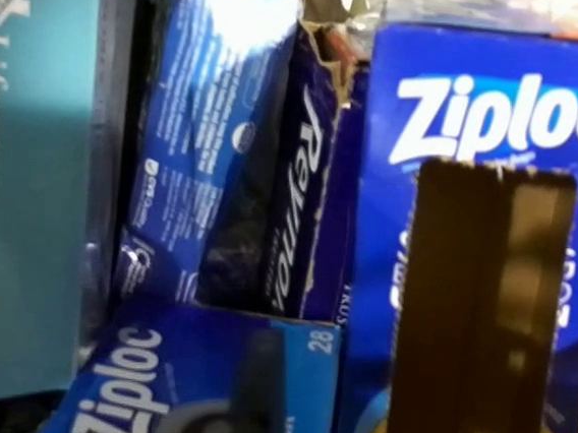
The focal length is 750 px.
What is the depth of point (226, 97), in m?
0.270
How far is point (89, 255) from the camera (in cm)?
24.3
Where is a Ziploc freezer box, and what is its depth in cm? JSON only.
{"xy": [498, 91], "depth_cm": 15.1}
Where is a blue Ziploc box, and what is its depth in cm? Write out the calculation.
Pixel: (199, 196)
Opposite edges: (145, 109), (275, 128)
Size in the image = √((275 − 145)² + (128 − 109)²) = 131 px
True size ≈ 4.9 cm
Distance from the camera = focal length × true size / size in the image = 750 × 4.9 / 131 = 28.1 cm
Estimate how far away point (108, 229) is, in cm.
27.9
